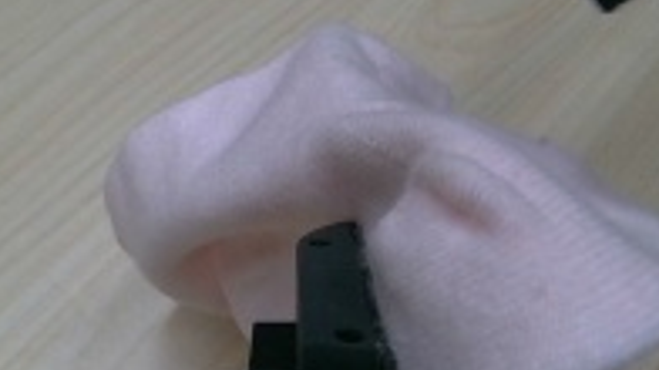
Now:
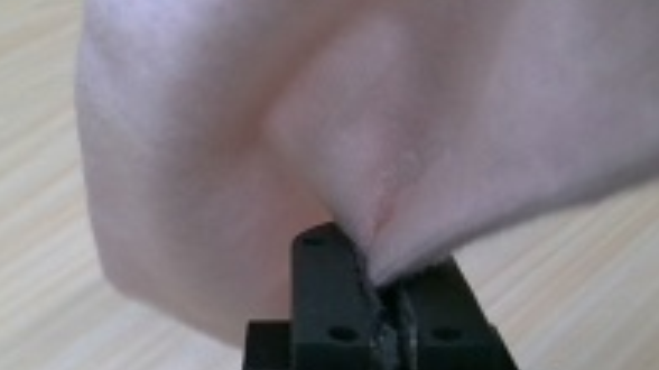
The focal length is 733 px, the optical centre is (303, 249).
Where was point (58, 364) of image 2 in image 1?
out of view
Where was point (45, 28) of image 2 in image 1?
out of view
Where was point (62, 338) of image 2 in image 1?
out of view
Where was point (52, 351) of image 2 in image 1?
out of view
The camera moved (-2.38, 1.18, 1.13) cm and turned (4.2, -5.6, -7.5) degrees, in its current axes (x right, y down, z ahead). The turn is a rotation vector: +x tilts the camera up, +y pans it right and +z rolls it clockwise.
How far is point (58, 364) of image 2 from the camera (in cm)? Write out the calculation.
Match in image 1: out of view, so can't triangulate
Depth by eye ≈ 18.7 cm
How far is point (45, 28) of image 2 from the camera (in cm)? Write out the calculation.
Match in image 1: out of view, so can't triangulate
Depth by eye ≈ 27.8 cm
